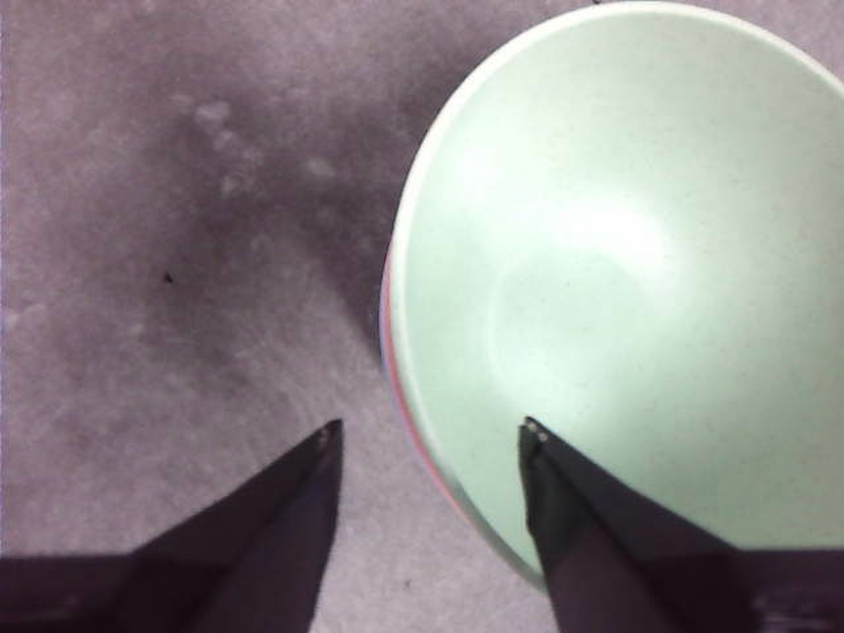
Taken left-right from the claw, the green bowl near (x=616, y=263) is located 7 cm right.
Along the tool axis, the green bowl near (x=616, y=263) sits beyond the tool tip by 11 cm.
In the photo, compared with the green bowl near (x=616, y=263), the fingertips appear lower.
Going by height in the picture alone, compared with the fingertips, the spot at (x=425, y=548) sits lower.
